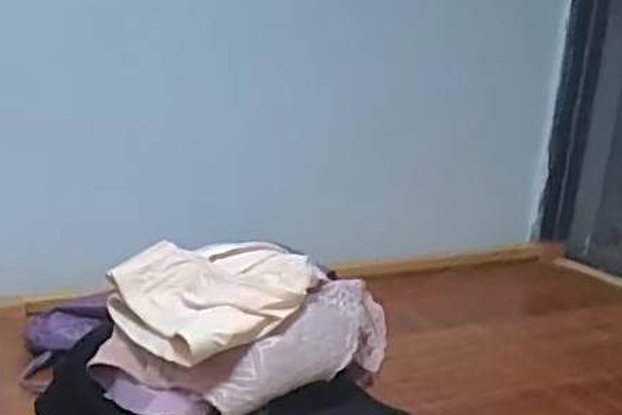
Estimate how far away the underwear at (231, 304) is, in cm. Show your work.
Opposite edges: (107, 277), (327, 277)
Real span: about 21.0 cm
Apparent span = 327 - 107 = 220 px
Focal length: about 780 px
Depth = focal length * real span / apparent span = 780 * 21.0 / 220 = 74.5 cm
